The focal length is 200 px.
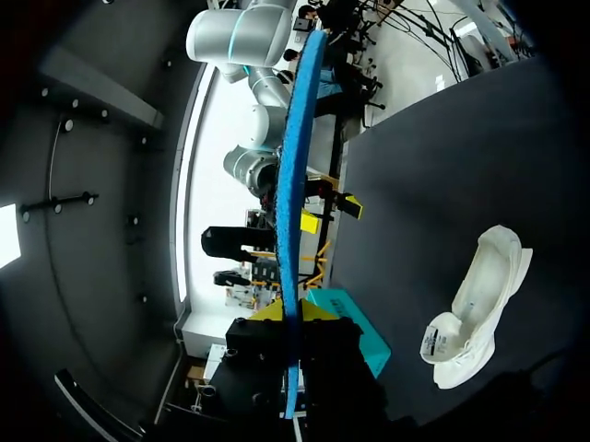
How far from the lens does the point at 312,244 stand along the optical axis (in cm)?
338.1

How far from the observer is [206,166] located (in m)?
2.92

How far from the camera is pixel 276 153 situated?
0.43 m

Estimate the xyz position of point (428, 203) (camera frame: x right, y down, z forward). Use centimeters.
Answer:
(31.4, -5.1, 37.5)

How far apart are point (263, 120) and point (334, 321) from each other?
1.355ft

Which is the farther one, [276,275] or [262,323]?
[276,275]

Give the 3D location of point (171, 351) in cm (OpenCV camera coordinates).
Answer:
(-238.5, 246.9, 267.1)

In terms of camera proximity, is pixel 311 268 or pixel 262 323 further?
pixel 311 268

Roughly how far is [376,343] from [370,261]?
10.90 inches

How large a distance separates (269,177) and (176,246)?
3.05m

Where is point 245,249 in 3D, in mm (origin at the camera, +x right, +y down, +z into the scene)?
(-701, 344, 2791)

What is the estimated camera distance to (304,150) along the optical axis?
6.3 cm

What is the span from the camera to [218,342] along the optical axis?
2.85m

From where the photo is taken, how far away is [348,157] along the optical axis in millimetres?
893

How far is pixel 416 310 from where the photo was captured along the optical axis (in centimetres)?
35.9

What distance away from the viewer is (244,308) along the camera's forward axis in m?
3.46

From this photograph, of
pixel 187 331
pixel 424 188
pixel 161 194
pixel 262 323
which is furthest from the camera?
pixel 187 331

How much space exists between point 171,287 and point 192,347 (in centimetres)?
125.8

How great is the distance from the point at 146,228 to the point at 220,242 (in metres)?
1.72

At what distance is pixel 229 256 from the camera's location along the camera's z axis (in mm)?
2097

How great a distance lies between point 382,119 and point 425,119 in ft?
6.09

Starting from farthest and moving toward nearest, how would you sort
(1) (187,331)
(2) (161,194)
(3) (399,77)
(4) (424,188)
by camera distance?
(1) (187,331), (2) (161,194), (3) (399,77), (4) (424,188)

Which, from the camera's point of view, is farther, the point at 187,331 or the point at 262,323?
the point at 187,331
